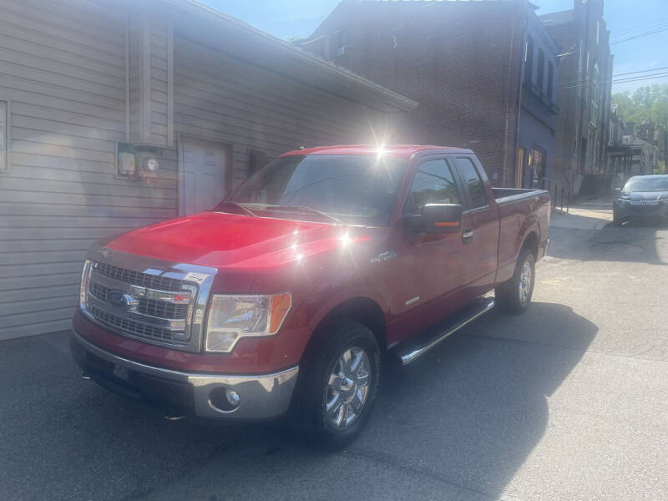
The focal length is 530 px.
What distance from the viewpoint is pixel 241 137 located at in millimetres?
8227

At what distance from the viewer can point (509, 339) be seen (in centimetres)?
566

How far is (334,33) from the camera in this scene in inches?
930

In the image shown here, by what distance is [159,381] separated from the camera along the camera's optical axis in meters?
2.80

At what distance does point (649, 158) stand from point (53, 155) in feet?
267

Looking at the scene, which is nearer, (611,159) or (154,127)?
(154,127)

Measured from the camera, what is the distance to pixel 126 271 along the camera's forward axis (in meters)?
3.13

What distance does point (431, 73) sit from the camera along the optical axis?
20641 mm

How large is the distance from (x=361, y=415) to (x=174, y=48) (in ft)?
18.8

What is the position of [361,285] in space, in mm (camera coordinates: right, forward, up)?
(177, 3324, -219)

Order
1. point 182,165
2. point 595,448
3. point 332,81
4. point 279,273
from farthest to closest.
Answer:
point 332,81
point 182,165
point 595,448
point 279,273

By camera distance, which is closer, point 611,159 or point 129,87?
point 129,87

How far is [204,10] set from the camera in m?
6.30

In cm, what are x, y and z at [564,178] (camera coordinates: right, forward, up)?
(1311, 2991, 410)

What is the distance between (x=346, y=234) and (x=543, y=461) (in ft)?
6.07

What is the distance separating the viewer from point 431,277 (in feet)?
13.7

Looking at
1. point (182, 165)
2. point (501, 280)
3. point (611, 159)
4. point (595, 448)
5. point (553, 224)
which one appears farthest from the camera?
point (611, 159)

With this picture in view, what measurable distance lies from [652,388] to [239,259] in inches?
141

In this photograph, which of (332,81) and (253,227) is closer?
(253,227)

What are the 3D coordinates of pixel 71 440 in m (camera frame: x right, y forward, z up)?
(-1.73, 3.47, -1.25)

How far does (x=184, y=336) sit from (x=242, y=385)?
16.2 inches

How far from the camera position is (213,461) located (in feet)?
10.6

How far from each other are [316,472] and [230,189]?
5.71 m
